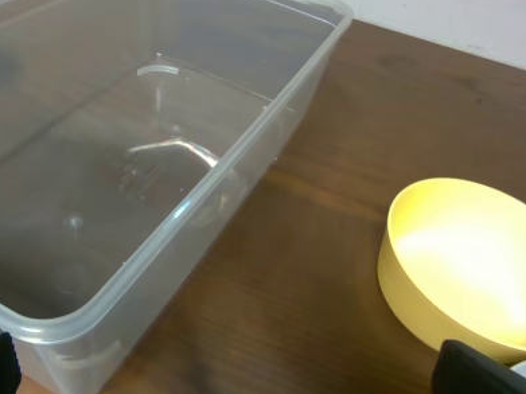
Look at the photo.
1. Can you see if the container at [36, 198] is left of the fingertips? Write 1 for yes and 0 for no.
1
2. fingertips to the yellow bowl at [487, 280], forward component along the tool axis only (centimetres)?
The approach depth from the fingertips to the yellow bowl is about 17.6 cm.
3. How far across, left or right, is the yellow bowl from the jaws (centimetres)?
The TCP must translate sideways to align with the yellow bowl, by 18.0 cm to the right.
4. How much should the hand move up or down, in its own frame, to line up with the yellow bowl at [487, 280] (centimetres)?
The up/down offset of the yellow bowl at [487, 280] from the tool axis, in the gripper's own frame, is 9.2 cm down.
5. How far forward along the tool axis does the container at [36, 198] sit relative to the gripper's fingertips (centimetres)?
Moving straight along its axis, the tool tip reaches the level of the container at [36, 198] after 19.6 cm.
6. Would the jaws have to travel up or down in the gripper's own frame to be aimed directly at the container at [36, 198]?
In the end effector's frame, the vertical direction toward the container at [36, 198] is down.
